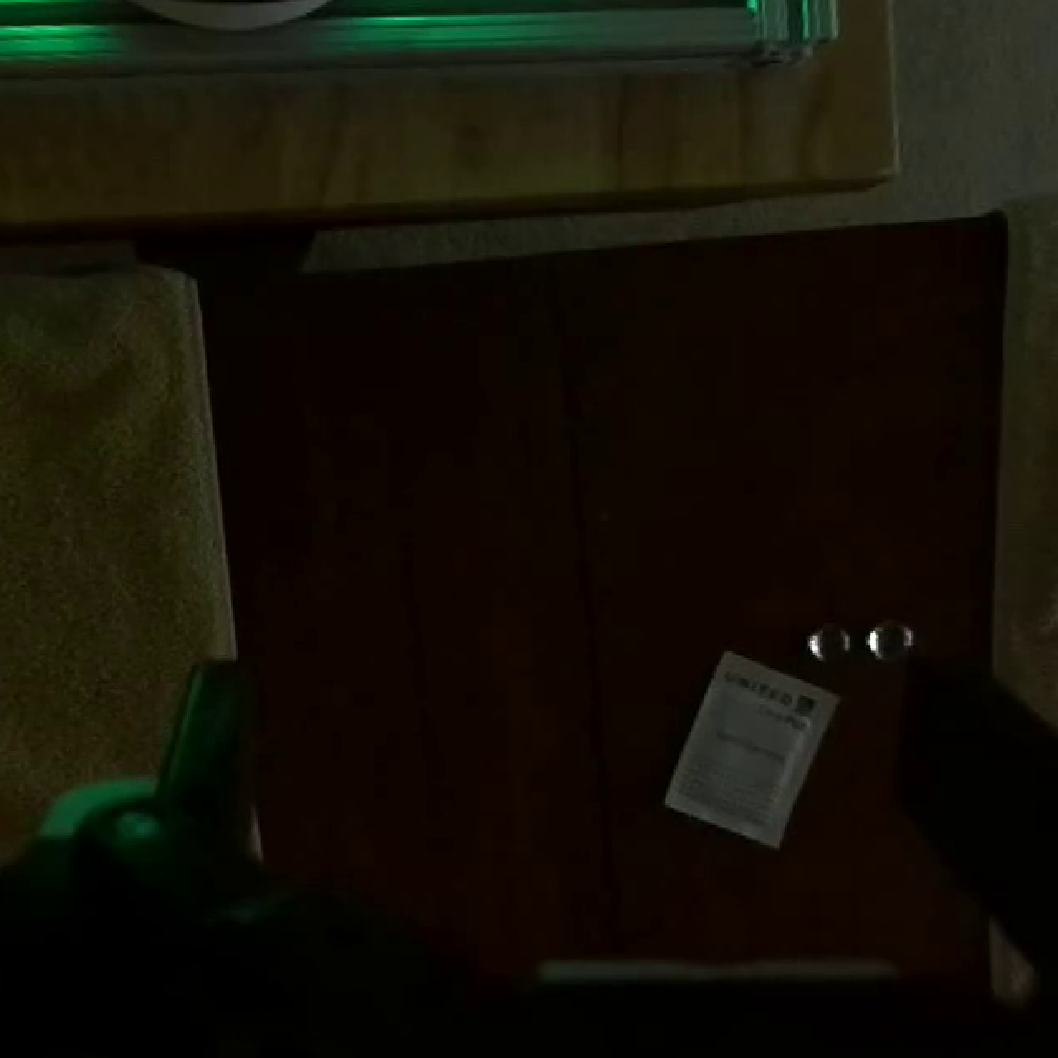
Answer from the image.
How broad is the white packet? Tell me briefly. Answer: The physical width of the white packet comes out to 5.8 cm.
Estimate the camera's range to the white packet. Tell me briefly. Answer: From where the picture was taken, the white packet is about 55.9 cm away.
